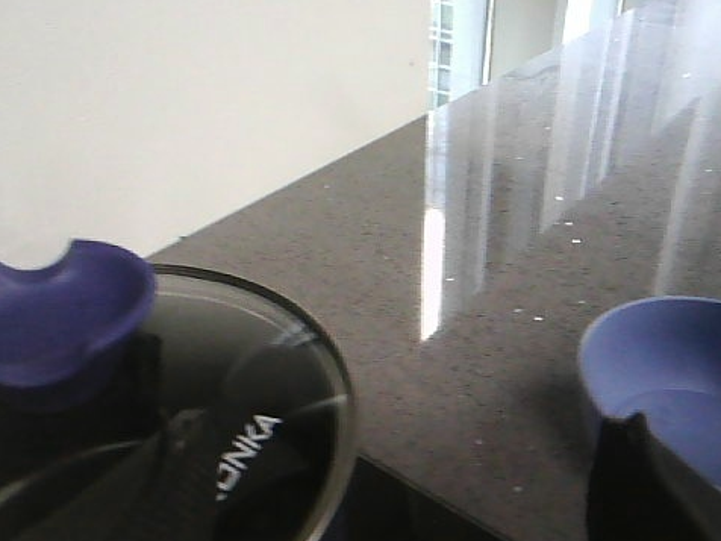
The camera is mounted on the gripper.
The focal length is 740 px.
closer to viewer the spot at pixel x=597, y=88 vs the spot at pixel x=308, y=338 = The spot at pixel x=308, y=338
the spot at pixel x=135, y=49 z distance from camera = 20.2 in
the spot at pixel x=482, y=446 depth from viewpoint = 16.6 in
